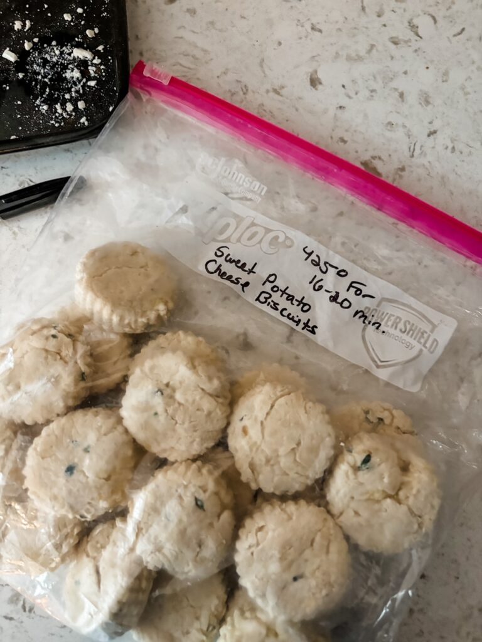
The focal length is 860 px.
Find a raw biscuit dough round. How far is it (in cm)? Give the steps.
Location: (292, 560)
Endpoints: (263, 505), (322, 612)
Size in the image = √((322 - 263)² + (612 - 505)²) = 122 px
Physical size ≈ 5.4 cm
Depth = focal length · physical size / size in the image = 860 · 5.4 / 122 = 38.1 cm
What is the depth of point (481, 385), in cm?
43.5
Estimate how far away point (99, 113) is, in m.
0.474
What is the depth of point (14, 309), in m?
0.450
